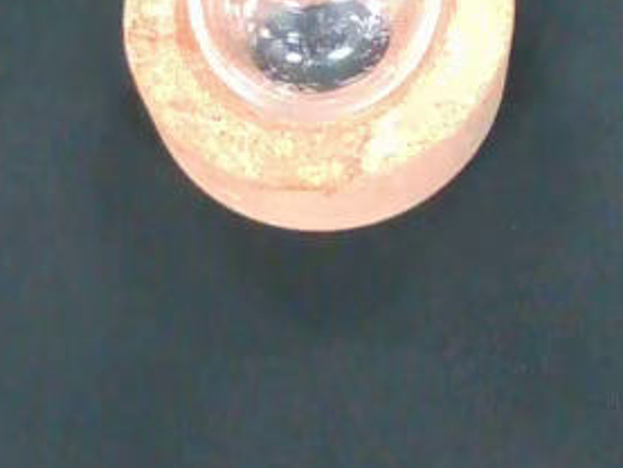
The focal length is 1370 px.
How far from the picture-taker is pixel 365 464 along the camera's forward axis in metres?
0.281

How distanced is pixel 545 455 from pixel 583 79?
8.1 cm

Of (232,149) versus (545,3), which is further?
(545,3)

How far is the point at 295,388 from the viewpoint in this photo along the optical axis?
28.6 centimetres

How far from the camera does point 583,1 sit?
0.308 metres

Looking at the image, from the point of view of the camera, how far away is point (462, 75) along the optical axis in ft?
0.894

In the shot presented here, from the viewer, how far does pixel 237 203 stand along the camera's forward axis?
0.959 feet

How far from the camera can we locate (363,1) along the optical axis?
268 mm

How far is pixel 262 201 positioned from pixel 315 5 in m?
0.043

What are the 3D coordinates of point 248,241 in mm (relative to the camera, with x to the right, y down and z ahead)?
(-13, 2, 296)

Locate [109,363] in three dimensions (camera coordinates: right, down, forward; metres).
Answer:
(-0.043, 0.028, 0.290)

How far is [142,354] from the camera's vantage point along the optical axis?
29.0 cm

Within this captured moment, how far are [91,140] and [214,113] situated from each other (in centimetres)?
4.4

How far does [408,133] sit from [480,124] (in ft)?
0.078

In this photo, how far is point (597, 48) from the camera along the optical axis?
30.5 cm

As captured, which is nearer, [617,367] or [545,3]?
[617,367]

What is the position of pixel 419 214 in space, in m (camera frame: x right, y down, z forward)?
(0.023, -0.004, 0.296)

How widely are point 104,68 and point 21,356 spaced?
0.226ft

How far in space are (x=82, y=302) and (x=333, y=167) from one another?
6.5cm

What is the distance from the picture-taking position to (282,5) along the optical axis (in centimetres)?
26.4

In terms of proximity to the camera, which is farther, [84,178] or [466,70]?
[84,178]
